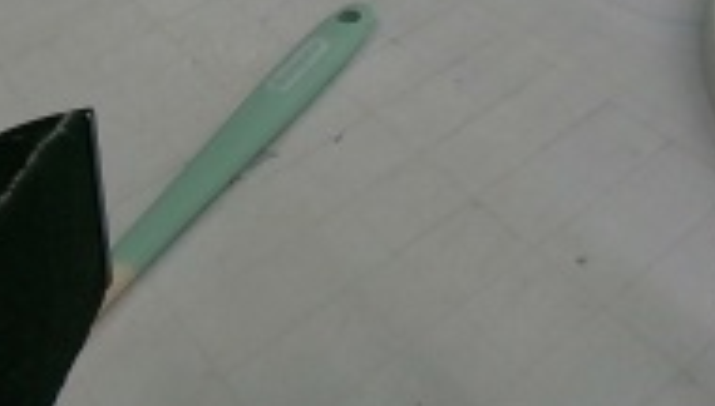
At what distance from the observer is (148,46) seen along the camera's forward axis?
250mm

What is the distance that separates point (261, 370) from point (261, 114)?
73 millimetres

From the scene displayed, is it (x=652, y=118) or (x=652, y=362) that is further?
(x=652, y=118)

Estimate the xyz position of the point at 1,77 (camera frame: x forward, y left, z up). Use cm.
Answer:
(24.9, 11.1, 3.9)

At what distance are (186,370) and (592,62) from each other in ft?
0.441

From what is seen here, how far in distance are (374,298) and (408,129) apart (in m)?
0.052

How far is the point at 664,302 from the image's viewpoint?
17.6 centimetres

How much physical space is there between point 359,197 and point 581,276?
5.5 cm

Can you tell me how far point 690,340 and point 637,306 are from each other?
1.2 centimetres

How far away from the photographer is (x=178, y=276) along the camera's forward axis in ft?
0.633

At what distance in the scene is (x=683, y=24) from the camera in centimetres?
23.1

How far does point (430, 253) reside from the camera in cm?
19.0

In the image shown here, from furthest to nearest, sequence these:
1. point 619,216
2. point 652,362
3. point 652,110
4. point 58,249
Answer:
point 652,110, point 619,216, point 652,362, point 58,249

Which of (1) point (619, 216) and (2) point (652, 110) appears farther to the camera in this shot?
(2) point (652, 110)

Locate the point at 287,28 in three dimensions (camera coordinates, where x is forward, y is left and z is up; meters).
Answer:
(0.249, 0.022, 0.054)

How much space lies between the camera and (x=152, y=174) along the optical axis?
21.5 cm

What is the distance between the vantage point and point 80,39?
0.257m

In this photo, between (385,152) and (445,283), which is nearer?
(445,283)

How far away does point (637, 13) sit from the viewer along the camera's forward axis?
0.774ft

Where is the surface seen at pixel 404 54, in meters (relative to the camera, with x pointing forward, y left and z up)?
(0.235, -0.013, 0.043)

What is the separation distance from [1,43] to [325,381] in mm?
166

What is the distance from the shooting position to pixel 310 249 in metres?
0.194

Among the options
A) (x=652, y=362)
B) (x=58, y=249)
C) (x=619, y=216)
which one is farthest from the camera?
(x=619, y=216)
